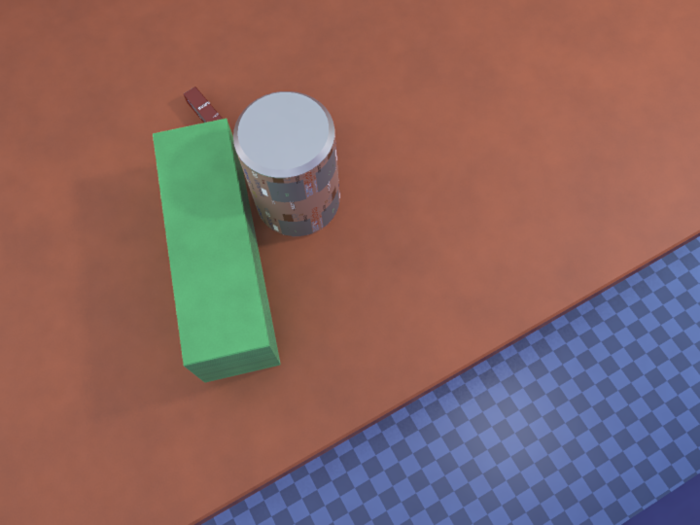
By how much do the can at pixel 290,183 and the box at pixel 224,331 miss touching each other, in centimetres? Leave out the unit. 0.6
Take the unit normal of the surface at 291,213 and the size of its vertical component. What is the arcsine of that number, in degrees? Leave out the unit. 0
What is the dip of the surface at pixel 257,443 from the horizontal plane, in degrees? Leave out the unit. 0
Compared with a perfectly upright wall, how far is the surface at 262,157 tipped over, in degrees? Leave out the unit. 90
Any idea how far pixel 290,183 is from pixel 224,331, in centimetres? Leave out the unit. 11.6
